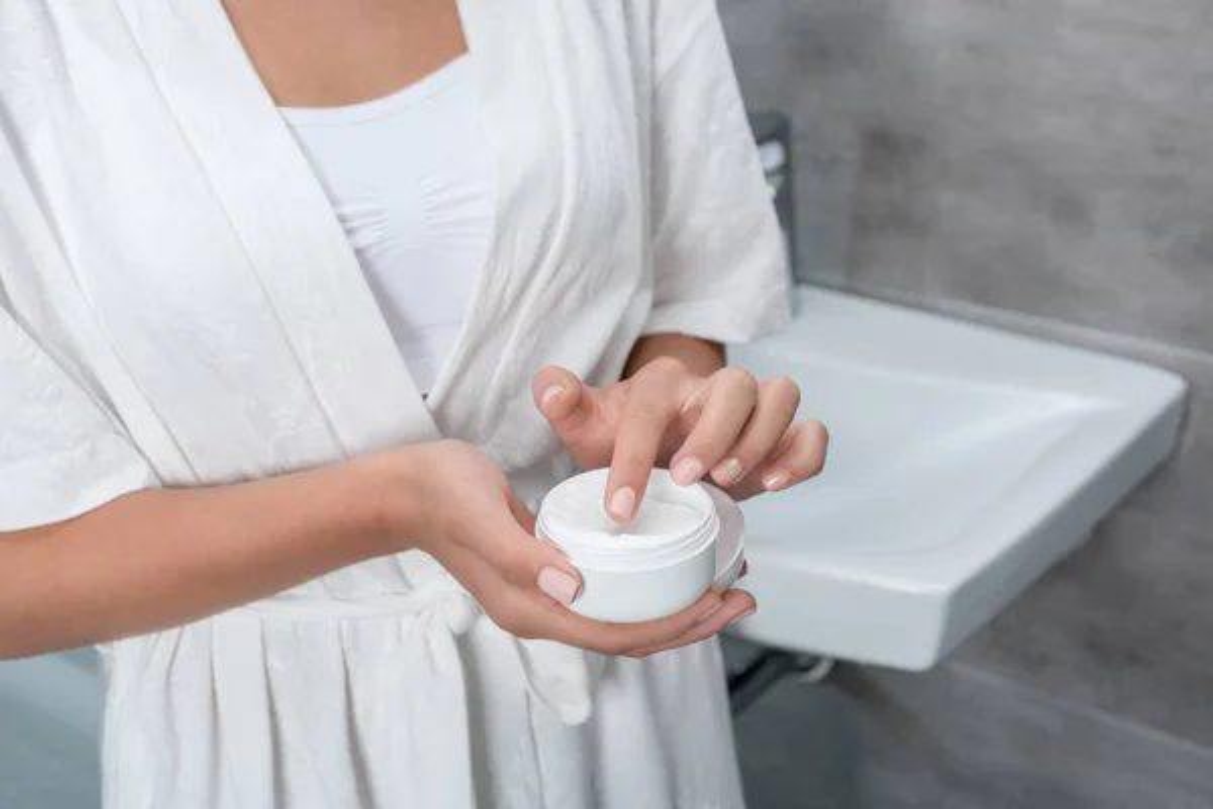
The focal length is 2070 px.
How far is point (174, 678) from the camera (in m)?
0.906
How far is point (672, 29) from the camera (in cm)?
95.2
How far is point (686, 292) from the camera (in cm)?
102.5
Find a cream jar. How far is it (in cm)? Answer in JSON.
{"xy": [645, 547], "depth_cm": 74.7}
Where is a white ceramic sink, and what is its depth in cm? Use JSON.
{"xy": [939, 474], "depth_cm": 125.0}
